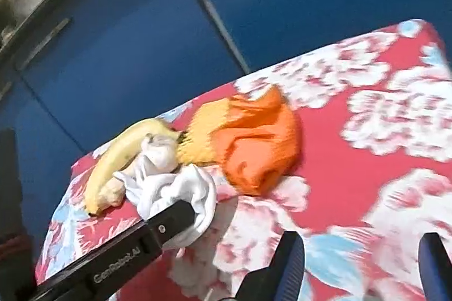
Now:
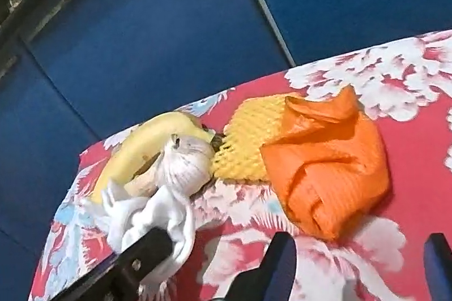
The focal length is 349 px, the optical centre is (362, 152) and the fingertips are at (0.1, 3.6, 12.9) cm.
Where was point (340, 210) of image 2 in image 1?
[259, 169]
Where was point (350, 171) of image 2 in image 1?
[269, 143]
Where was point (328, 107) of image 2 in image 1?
[259, 101]
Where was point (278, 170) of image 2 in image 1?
[219, 146]
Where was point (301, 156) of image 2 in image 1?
[234, 134]
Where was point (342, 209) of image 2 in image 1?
[261, 168]
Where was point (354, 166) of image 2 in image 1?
[272, 139]
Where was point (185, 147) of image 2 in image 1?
[157, 142]
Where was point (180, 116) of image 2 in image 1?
[155, 122]
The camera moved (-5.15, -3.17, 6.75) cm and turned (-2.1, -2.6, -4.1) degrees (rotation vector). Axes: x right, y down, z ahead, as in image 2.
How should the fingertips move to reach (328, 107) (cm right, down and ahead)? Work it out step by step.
Same point in image 1: (259, 101)
Lens distortion: too large to triangulate
Depth by eye ≈ 22.2 cm
Right of the camera = (x − centre x) × depth / focal length = (328 − 362) × 22.2 / 349 = -2.2 cm
Down from the camera = (y − centre y) × depth / focal length = (107 − 152) × 22.2 / 349 = -2.9 cm
Offset = (right, down, depth) − fingertips = (-2.2, -2.9, 22.2) − (0.1, 3.6, 12.9) = (-2.3, -6.5, 9.3) cm
If I closed now, would that point be between the fingertips? no
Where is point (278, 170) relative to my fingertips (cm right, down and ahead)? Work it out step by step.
Same point in image 1: (219, 146)
Lens distortion: small
Corrected for the turn = (219, 146) rotated by (2.1, 2.6, 4.1) degrees = (238, 124)
Parallax in y = 124 − 170 = -46 px
Pixels from centre = 124 − 152 = -28 px
Depth = (focal length × move down − pixels from centre × move ahead) / parallax = (349 × (-3.17) − (-28) × 6.75) / (-46) = (-1106.33 − (-189)) / (-46) = -917.33 / (-46) = 19.9 cm
Right of the camera = (x − centre x) × depth / focal length = (278 − 362) × 19.9 / 349 = -4.8 cm
Down from the camera = (y − centre y) × depth / focal length = (170 − 152) × 19.9 / 349 = 1.0 cm
Offset = (right, down, depth) − fingertips = (-4.8, 1.0, 19.9) − (0.1, 3.6, 12.9) = (-4.9, -2.6, 7.0) cm
If I closed now, would that point be between the fingertips? no
